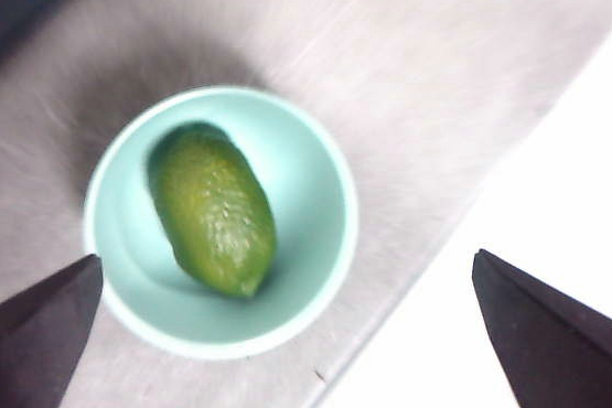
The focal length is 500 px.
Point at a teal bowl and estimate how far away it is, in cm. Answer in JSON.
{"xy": [299, 165], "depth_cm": 26.0}
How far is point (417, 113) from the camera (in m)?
0.308
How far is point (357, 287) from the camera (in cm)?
30.1
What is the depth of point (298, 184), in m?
0.265
